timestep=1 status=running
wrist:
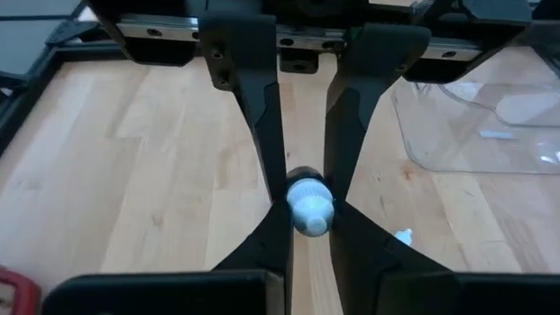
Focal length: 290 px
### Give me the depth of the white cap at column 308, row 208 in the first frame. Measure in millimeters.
96 mm

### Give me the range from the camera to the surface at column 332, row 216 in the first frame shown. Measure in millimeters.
94 mm

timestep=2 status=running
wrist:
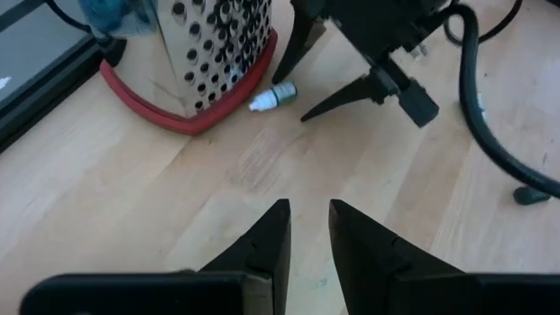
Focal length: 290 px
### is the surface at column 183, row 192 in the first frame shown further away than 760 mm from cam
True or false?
false

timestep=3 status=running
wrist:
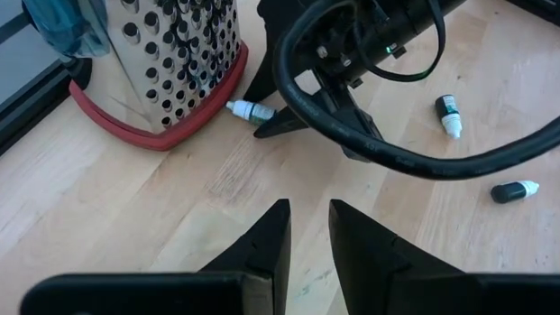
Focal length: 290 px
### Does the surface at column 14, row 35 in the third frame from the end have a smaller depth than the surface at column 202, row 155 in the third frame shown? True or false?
false

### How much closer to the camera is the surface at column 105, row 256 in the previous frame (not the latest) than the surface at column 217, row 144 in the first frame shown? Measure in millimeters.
117 mm

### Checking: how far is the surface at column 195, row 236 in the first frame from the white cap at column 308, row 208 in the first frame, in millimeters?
212 mm

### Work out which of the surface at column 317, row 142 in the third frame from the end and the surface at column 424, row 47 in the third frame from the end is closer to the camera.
the surface at column 424, row 47 in the third frame from the end

